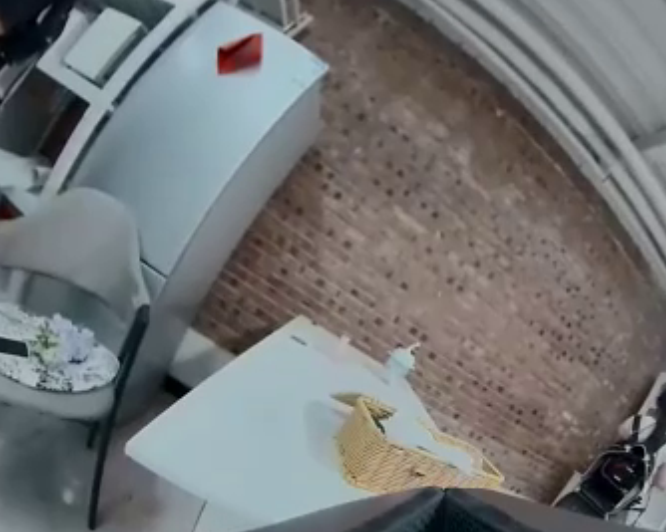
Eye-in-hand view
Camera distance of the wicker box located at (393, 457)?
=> 36 cm.
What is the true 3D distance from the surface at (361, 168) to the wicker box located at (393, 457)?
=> 146 cm.
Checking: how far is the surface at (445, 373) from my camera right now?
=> 155 cm.
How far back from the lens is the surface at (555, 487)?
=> 150 cm.
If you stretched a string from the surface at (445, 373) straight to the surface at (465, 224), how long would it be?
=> 87 cm.
